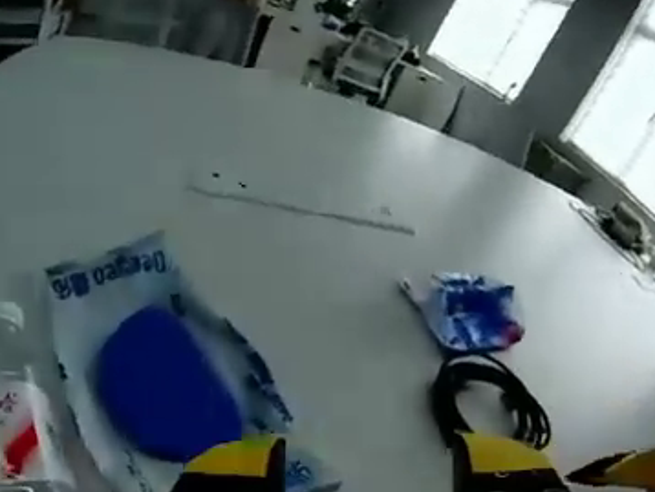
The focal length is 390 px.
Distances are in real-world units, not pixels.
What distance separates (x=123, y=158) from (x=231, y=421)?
0.322 m

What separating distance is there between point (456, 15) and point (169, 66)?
4.216 metres

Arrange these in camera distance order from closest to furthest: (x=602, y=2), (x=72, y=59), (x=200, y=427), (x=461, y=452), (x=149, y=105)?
(x=461, y=452), (x=200, y=427), (x=149, y=105), (x=72, y=59), (x=602, y=2)

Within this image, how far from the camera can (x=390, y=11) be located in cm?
495.9

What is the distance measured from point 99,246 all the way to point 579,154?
282.2cm

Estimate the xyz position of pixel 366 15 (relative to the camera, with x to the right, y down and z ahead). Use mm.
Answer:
(527, -3672, 5344)

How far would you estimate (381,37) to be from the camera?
2.885m

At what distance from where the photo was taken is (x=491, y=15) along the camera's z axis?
127.15 inches

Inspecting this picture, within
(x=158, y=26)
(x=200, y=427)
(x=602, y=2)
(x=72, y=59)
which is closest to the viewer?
(x=200, y=427)

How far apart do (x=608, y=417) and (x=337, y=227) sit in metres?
0.405

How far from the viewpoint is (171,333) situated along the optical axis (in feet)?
0.776

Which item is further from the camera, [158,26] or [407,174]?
[158,26]

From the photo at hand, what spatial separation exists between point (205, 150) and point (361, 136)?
372mm

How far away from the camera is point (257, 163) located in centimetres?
48.8

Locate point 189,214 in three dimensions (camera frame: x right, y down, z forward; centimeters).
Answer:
(-13.3, -3.1, 35.6)

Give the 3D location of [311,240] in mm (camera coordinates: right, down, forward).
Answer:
(-16, -6, 401)

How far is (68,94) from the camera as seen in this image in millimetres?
460

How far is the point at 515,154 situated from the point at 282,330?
1.481 m

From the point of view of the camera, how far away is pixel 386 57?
3.005 metres

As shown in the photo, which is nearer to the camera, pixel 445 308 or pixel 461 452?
pixel 461 452

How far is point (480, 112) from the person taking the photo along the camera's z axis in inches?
54.83

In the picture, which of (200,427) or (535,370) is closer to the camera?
(200,427)

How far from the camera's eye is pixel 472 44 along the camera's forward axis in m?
3.447
